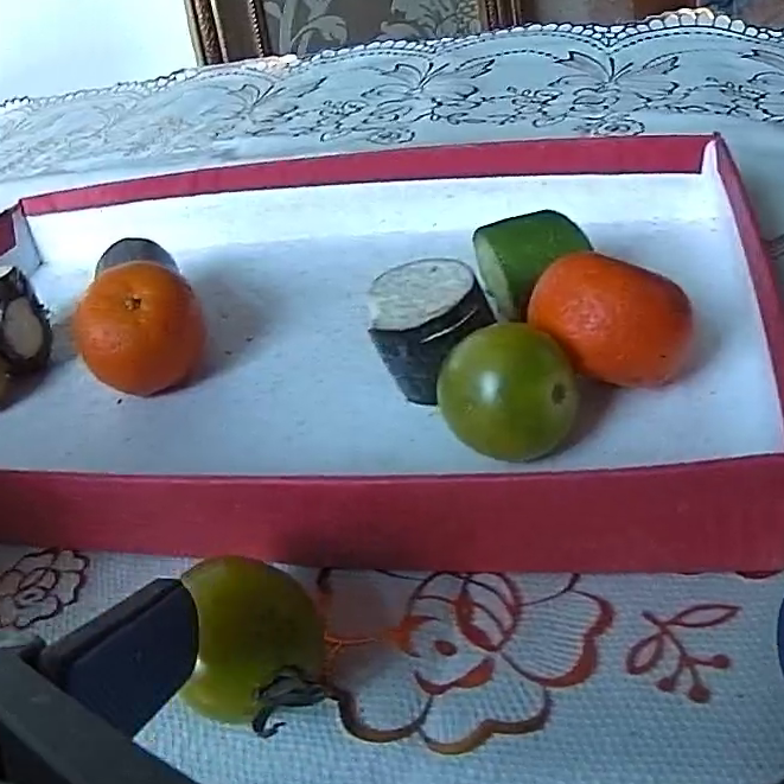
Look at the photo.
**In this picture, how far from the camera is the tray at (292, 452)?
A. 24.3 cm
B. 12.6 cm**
A

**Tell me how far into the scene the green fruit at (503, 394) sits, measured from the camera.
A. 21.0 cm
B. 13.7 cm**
A

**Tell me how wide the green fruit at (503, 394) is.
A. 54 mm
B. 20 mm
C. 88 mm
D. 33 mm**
D

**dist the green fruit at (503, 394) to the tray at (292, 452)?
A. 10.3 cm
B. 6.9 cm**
B

